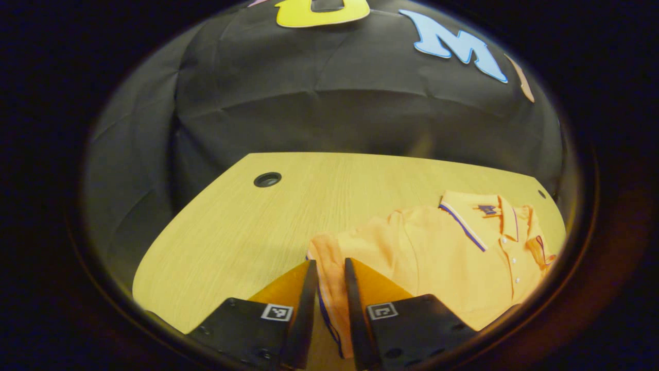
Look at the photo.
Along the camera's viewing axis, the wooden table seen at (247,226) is 7.7 in out.
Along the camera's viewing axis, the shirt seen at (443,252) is 5.4 in out.
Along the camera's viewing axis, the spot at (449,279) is 4.3 in out.
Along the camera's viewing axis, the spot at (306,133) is 17.7 in out.
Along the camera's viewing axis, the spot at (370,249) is 6.2 in out.
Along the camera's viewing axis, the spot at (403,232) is 6.7 in out.
